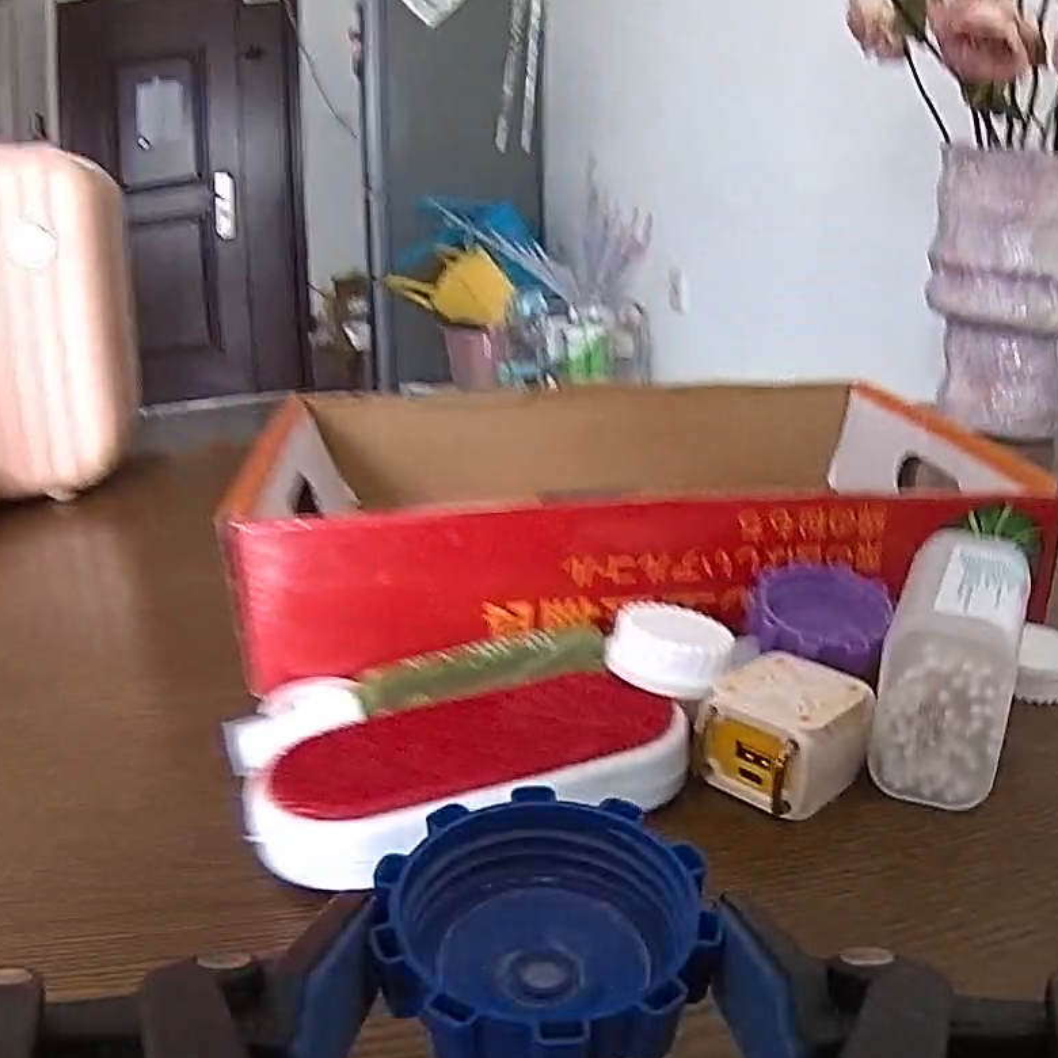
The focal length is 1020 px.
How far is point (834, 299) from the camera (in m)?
1.430
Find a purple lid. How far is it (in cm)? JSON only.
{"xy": [819, 613], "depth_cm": 33.6}
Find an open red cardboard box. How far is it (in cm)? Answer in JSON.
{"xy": [636, 573], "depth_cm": 36.0}
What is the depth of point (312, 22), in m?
3.931
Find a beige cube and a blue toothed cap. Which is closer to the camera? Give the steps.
Beige cube: at (780, 738), depth ~ 28.7 cm
Blue toothed cap: at (541, 933), depth ~ 14.2 cm
Depths: 14.2 < 28.7
Closer: blue toothed cap
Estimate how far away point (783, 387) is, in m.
0.568
